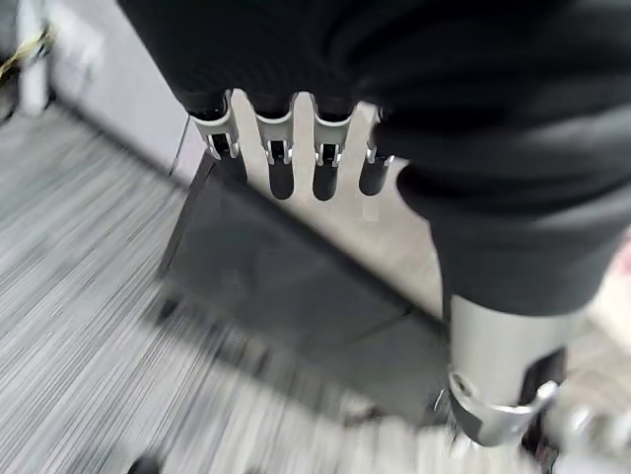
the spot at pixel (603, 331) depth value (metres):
0.491
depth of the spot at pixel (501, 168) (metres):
0.061
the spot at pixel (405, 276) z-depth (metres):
0.522
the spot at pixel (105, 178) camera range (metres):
0.901
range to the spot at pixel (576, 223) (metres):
0.062
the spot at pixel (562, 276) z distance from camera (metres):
0.071
